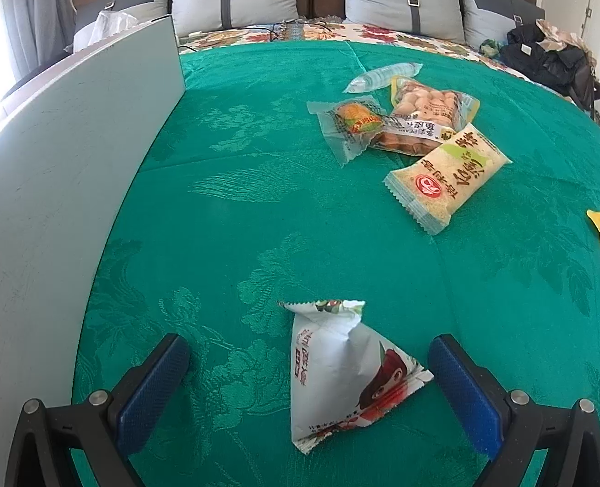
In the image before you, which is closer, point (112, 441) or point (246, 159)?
point (112, 441)

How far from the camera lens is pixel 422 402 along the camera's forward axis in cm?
9.4

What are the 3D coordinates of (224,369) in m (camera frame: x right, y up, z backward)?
(-0.032, -0.052, -0.106)

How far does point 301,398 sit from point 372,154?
164 millimetres

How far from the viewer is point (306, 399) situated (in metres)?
0.08

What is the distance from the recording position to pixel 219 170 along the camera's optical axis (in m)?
0.18

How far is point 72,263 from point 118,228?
4.6 centimetres

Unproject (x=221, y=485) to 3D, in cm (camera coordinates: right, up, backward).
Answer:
(-3.1, -9.2, -7.6)

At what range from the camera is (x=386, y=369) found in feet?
0.26

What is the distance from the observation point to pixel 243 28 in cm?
85.5

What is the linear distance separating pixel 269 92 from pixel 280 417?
0.28 meters

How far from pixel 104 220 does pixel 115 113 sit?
75 mm

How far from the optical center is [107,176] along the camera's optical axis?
148mm

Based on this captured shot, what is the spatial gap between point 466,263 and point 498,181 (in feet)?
0.32

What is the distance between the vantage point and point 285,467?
0.267ft

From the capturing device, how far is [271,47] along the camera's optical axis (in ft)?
1.25

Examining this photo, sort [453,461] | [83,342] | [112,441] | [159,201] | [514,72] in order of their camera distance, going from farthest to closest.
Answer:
[514,72] > [159,201] > [83,342] > [453,461] > [112,441]

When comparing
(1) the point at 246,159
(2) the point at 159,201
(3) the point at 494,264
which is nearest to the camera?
(3) the point at 494,264

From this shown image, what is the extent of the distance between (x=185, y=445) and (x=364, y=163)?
18.8 cm

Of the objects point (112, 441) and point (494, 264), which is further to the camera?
point (494, 264)

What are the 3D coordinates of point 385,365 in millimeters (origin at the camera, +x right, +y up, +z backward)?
(26, -38, -80)

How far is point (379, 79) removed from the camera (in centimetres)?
25.9

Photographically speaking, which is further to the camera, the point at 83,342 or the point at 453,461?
the point at 83,342
